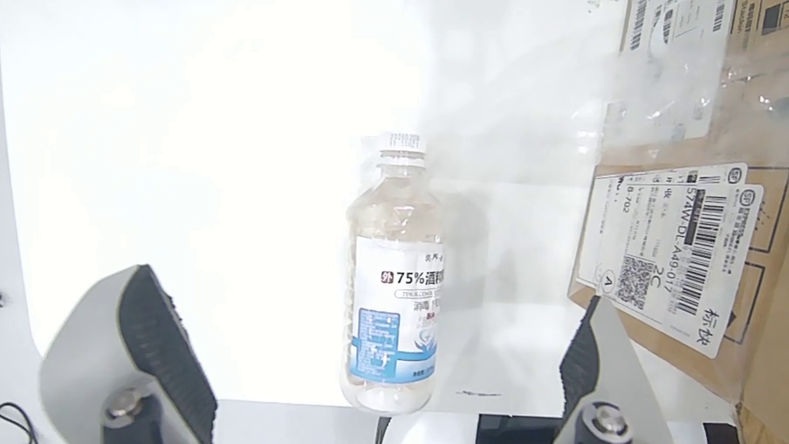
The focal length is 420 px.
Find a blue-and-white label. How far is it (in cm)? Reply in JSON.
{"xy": [396, 287], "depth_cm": 25.1}
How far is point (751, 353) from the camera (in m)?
0.148
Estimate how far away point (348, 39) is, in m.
0.273
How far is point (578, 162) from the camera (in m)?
0.294
